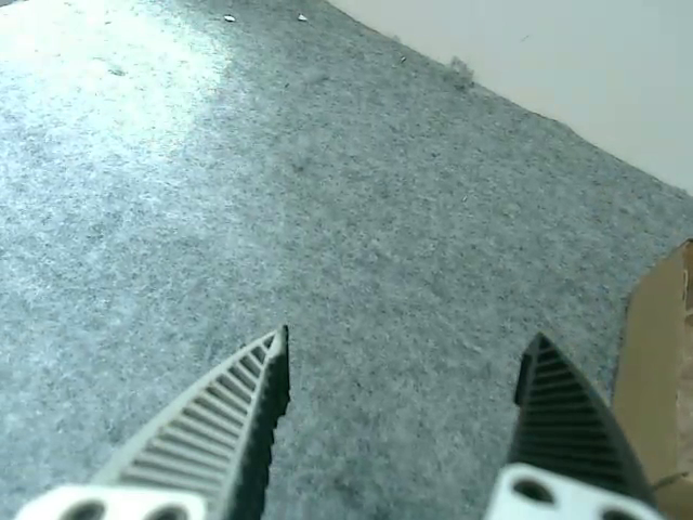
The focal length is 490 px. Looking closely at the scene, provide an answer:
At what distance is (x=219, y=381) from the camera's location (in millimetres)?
106

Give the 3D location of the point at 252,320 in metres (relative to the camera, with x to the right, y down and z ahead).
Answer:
(-0.045, 0.028, 0.238)

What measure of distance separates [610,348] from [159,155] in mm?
289

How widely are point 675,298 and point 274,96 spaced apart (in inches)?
11.44

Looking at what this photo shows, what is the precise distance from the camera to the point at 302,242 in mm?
279

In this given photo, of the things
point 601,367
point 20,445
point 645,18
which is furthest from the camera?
point 645,18

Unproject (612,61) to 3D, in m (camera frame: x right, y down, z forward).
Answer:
(0.222, -0.167, 0.406)

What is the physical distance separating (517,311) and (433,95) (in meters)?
0.229

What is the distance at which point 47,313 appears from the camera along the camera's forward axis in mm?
216

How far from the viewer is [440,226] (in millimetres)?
318

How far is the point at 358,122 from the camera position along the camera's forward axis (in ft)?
1.232

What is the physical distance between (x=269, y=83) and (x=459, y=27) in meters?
0.201

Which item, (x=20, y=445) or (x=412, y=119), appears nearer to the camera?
(x=20, y=445)

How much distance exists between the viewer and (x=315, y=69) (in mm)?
412

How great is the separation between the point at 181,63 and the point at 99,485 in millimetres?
351

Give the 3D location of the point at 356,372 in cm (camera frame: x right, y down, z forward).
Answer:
(0.6, 5.2, 23.3)

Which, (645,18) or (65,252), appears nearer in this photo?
(65,252)

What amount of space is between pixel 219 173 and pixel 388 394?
6.55 inches

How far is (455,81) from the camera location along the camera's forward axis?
45.8 cm

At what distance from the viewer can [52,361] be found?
0.666 ft

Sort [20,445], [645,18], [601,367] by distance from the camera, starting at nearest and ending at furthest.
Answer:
1. [20,445]
2. [601,367]
3. [645,18]

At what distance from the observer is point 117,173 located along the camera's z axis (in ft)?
0.911

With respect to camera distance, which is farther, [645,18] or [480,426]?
[645,18]
